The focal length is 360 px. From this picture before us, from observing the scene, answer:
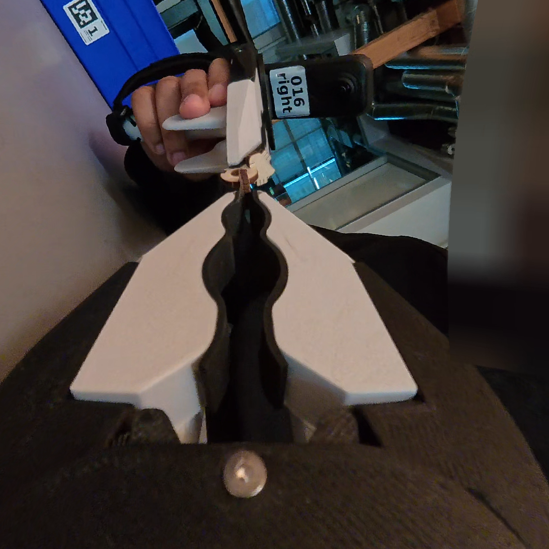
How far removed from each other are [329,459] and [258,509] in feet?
0.038

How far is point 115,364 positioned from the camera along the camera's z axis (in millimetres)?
70

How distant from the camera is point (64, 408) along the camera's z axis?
6.3 centimetres

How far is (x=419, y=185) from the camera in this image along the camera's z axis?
3.559 meters

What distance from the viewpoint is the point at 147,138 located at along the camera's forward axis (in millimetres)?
246

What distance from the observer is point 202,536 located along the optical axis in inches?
1.92

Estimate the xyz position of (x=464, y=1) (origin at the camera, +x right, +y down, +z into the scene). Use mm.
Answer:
(1249, -1822, 2260)

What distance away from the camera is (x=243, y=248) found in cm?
41.6

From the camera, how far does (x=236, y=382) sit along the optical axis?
313 millimetres

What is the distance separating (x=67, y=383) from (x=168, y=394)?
0.061ft

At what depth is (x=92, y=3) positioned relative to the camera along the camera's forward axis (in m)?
0.329

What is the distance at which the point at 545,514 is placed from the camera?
0.189 ft

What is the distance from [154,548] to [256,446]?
1.7cm

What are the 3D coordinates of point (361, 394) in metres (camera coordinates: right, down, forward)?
(0.015, 0.020, 0.069)

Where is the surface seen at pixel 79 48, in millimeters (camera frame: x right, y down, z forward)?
(-214, -248, 351)
